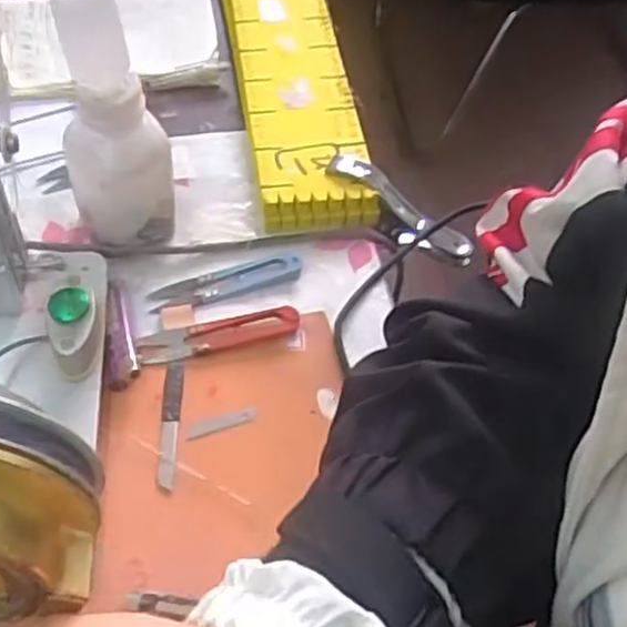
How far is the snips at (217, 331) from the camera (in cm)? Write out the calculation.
Edges: (135, 353), (299, 320)
Real size ≈ 10.2 cm
Apparent size = √((299 − 135)² + (353 − 320)²) = 167 px
Focal length ≈ 770 px
Depth = focal length × real size / apparent size = 770 × 10.2 / 167 = 47.0 cm
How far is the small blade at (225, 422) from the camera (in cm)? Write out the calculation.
Edges: (185, 434), (256, 414)
Real size ≈ 4.2 cm
Apparent size = √((256 − 185)² + (434 − 414)²) = 74 px
Depth = focal length × real size / apparent size = 770 × 4.2 / 74 = 43.7 cm
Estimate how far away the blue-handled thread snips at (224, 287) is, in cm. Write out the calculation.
Edges: (149, 304), (301, 265)
Real size ≈ 10.2 cm
Apparent size = √((301 − 149)² + (304 − 265)²) = 157 px
Depth = focal length × real size / apparent size = 770 × 10.2 / 157 = 50.0 cm
